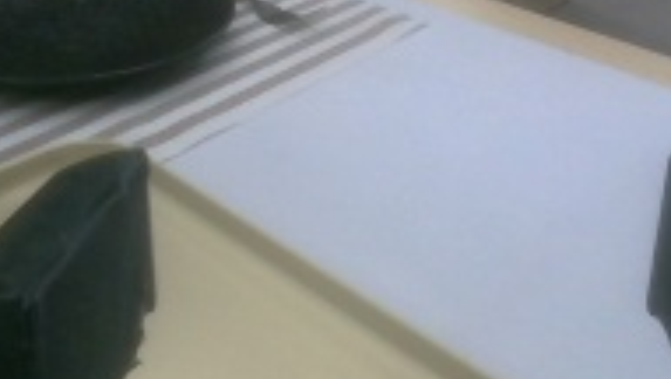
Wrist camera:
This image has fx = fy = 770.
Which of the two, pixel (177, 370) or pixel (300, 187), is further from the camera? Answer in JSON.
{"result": "pixel (300, 187)"}
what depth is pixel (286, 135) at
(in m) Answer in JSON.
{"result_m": 0.43}
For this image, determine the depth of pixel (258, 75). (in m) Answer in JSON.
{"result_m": 0.49}
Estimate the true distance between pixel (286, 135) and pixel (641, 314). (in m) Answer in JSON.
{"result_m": 0.21}
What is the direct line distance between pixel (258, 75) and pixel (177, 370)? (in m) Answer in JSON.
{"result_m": 0.25}
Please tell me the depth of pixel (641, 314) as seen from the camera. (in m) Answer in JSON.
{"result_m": 0.33}
